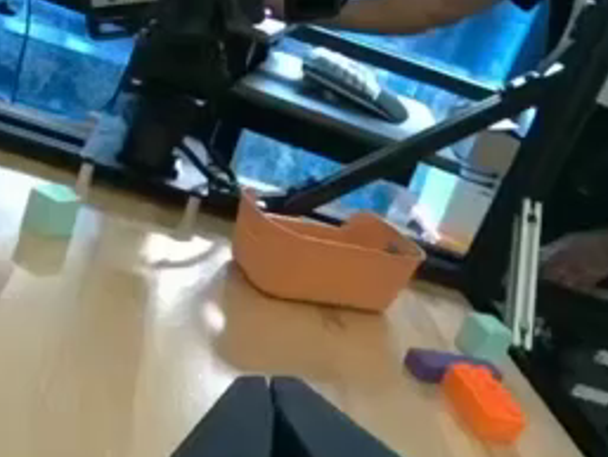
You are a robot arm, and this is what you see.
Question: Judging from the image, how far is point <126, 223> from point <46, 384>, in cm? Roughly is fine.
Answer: Approximately 28 centimetres.

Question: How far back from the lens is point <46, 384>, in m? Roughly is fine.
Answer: Roughly 0.39 metres from the viewpoint.

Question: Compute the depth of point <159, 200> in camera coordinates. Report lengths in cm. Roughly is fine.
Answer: I'd estimate 74 centimetres.

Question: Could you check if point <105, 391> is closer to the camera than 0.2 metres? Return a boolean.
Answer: False

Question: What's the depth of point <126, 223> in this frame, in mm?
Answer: 658 millimetres, roughly.

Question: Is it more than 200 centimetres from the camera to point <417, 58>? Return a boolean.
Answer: True

